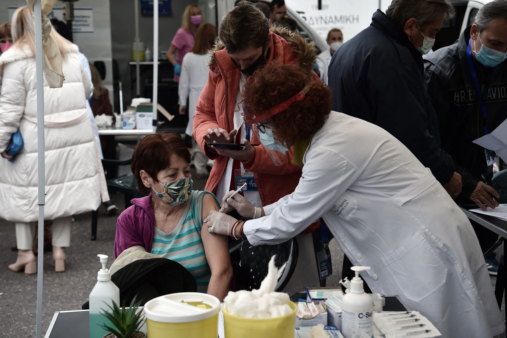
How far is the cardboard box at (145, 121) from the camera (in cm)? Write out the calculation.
Endpoints: (144, 112), (144, 129)
True size ≈ 18.1 cm
Apparent size = 129 - 112 = 17 px
Focal length ≈ 480 px
Depth = focal length × true size / apparent size = 480 × 18.1 / 17 = 511.1 cm
